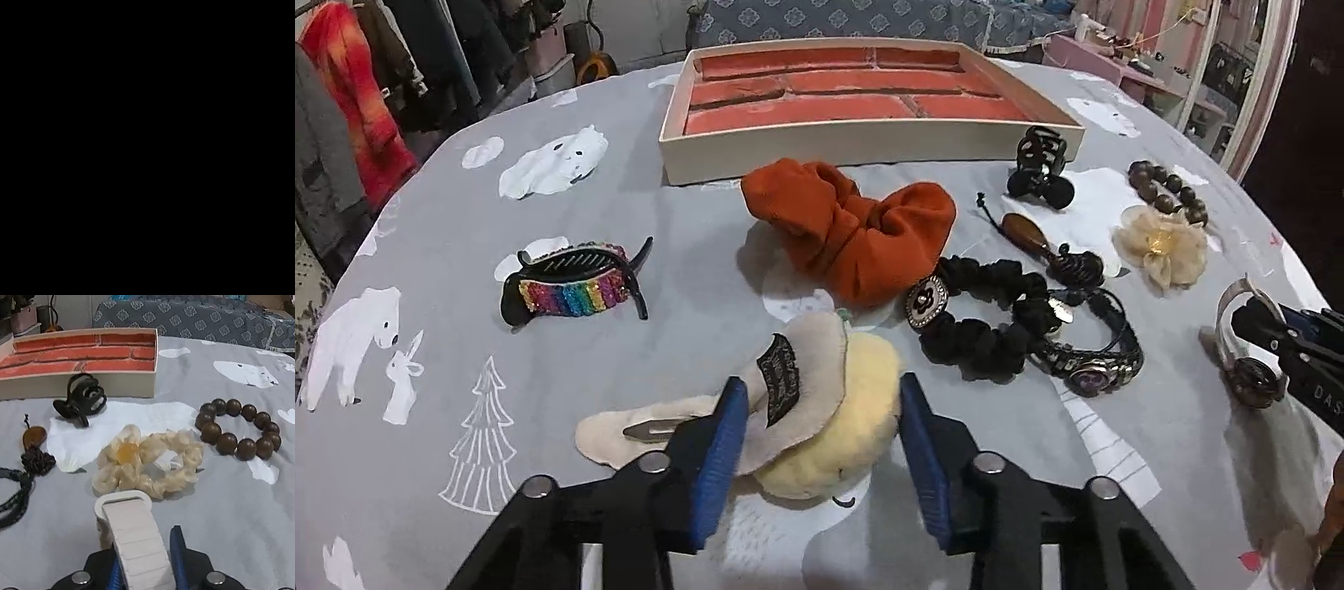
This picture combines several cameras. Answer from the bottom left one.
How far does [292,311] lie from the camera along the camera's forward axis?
253.8cm

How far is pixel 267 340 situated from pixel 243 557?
1832mm

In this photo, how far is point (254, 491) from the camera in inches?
6.97

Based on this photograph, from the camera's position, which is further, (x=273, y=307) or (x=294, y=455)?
(x=273, y=307)

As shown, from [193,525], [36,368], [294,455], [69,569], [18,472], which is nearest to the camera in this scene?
[69,569]

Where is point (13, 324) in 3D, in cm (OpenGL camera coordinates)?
(-157.9, 146.2, -231.3)

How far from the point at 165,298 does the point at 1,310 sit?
6.691 ft

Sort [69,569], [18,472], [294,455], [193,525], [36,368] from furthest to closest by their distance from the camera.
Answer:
[36,368] > [294,455] > [18,472] > [193,525] > [69,569]

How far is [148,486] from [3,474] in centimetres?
12.9

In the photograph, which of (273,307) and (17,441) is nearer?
(17,441)

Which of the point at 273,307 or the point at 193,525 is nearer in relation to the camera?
the point at 193,525

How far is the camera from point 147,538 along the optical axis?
0.094 meters

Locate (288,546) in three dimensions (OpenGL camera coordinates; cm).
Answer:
(9.9, -7.0, -13.5)

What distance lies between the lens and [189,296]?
2.814 m

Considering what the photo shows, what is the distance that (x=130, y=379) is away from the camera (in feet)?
0.888

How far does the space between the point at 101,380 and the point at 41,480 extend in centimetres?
14.1

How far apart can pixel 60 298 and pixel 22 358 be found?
3.396m

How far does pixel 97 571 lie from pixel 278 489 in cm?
16.3

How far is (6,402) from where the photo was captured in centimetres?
28.7

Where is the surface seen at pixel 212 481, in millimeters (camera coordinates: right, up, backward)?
(52, -31, -185)

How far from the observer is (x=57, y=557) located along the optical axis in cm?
13.2

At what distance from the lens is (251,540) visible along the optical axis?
0.467ft

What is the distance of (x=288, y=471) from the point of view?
193mm
